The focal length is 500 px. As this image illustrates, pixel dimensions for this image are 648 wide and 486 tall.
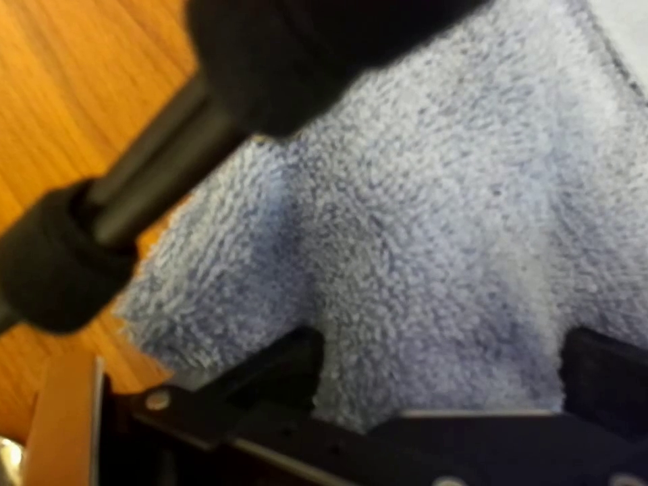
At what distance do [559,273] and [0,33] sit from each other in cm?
17.3

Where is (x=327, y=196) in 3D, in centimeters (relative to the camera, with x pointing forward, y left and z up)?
(13.0, -0.1, 1.2)

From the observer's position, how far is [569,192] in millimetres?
129

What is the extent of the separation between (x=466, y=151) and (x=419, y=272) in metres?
0.03

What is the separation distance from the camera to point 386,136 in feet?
0.42

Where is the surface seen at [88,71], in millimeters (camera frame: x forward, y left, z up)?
(145, 68, 50)

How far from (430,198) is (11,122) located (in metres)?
0.12

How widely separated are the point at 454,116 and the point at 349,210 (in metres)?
0.04

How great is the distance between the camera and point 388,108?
0.428ft

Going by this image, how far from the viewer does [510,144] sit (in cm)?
12.9

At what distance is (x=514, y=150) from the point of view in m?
0.13

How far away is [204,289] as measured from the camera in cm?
12.4

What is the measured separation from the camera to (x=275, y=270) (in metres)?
0.13

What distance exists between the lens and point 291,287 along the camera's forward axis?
131mm

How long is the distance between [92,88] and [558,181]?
13.3cm

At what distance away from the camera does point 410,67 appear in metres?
0.13

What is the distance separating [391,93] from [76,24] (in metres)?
0.10

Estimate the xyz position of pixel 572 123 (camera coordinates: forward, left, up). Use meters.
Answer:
(0.129, -0.065, 0.031)
